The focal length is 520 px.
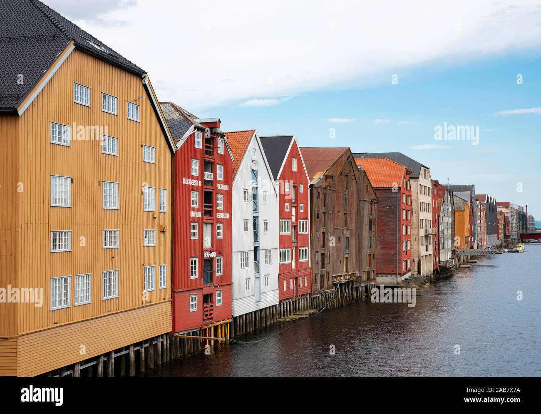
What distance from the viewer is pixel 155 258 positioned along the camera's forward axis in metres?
35.2

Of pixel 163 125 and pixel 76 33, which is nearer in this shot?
pixel 76 33

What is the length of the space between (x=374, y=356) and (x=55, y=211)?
2660cm

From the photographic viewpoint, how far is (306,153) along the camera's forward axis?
69188mm

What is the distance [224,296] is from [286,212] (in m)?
15.1

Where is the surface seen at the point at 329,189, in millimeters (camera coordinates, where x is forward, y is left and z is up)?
(64625, -7333, 2213)

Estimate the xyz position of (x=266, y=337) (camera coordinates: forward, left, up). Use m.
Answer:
(45.88, 0.35, -11.47)

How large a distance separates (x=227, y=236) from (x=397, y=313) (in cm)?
2789

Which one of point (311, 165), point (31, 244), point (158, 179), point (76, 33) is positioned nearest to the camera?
point (31, 244)

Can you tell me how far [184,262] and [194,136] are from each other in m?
9.58

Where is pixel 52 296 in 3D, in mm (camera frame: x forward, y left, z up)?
(25312, 10571, -4313)

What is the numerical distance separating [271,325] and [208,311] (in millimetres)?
12351

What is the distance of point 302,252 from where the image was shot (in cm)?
5878

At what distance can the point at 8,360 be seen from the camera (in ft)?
74.9

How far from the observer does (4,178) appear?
2358 cm

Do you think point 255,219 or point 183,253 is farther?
point 255,219

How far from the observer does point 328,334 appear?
48.7 metres

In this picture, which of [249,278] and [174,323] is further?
[249,278]

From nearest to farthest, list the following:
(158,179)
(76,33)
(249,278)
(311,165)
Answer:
(76,33), (158,179), (249,278), (311,165)

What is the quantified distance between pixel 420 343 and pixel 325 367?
1261 cm

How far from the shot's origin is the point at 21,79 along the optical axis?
2452 centimetres

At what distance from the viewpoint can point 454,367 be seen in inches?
1476

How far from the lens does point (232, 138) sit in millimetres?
48812
